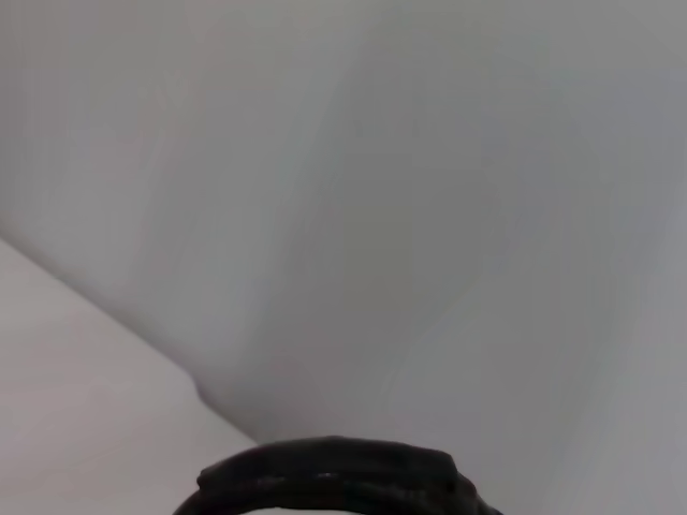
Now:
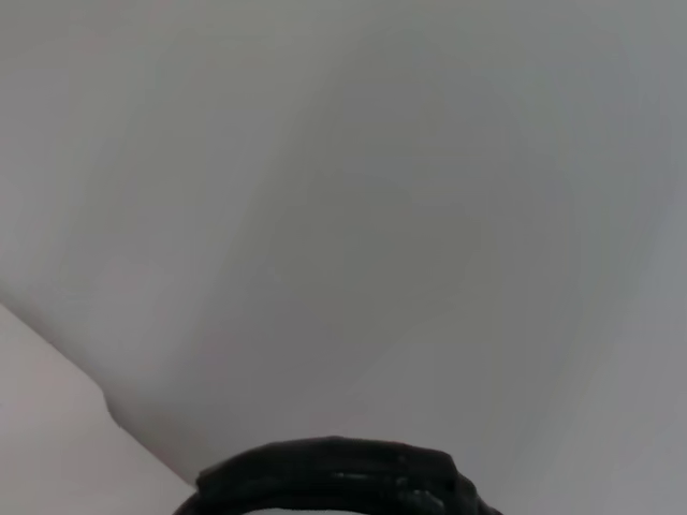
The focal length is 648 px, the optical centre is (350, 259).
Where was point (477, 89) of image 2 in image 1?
[489, 35]
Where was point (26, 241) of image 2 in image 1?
[114, 249]
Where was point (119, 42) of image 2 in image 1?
[165, 54]
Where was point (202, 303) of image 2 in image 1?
[265, 283]
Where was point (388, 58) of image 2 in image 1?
[401, 21]
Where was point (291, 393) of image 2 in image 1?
[353, 357]
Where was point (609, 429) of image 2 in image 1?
[660, 356]
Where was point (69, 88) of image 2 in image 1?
[130, 104]
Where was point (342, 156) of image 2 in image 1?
[371, 124]
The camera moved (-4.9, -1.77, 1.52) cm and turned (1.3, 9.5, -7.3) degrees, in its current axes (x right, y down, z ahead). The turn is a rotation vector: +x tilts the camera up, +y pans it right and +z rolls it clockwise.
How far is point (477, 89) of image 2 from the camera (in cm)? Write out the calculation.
Same point in image 1: (489, 35)
Lens distortion: small
Corrected for the turn = (489, 35) rotated by (-1.3, -9.5, 7.3) degrees = (405, 69)
Parallax in x = 405 - 477 = -72 px
Pixels from centre = 405 - 350 = 55 px
Depth = (focal length * move right - pixels from centre * move ahead) / parallax = (648 * (-4.9) - 55 * 1.52) / (-72) = (-3175.2 - 83.6) / (-72) = -3258.8 / (-72) = 45.3 cm
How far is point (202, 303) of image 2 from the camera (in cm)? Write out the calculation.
Same point in image 1: (265, 283)
Lens distortion: small
Corrected for the turn = (265, 283) rotated by (-1.3, -9.5, 7.3) degrees = (149, 280)
Parallax in x = 149 - 202 = -53 px
Pixels from centre = 149 - 350 = -201 px
Depth = (focal length * move right - pixels from centre * move ahead) / parallax = (648 * (-4.9) - (-201) * 1.52) / (-53) = (-3175.2 - (-305.52)) / (-53) = -2869.68 / (-53) = 54.1 cm
